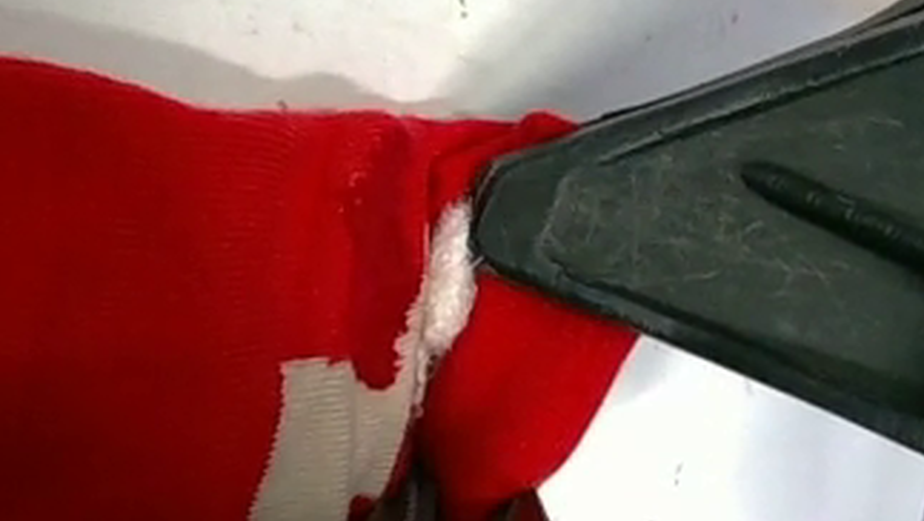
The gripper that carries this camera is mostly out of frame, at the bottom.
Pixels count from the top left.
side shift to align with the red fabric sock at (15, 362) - 3.7cm left
